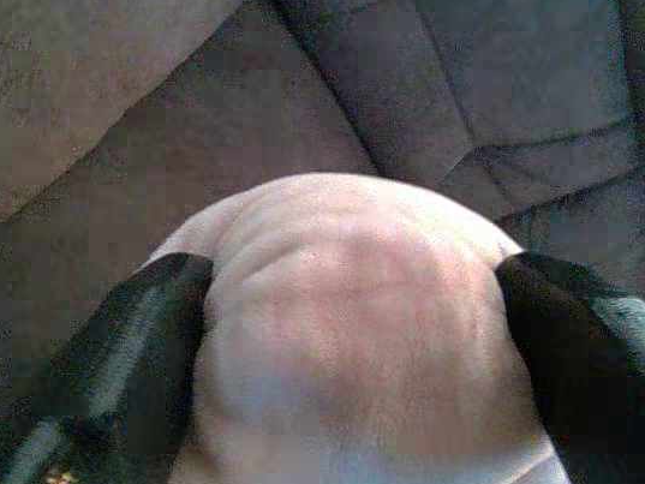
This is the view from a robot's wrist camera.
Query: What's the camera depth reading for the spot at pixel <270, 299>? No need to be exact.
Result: around 78 mm
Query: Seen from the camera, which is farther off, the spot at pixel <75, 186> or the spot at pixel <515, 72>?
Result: the spot at pixel <515, 72>
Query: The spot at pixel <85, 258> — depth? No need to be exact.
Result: around 265 mm
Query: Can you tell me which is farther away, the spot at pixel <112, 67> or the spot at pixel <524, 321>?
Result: the spot at pixel <112, 67>
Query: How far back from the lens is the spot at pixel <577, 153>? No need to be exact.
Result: around 592 mm
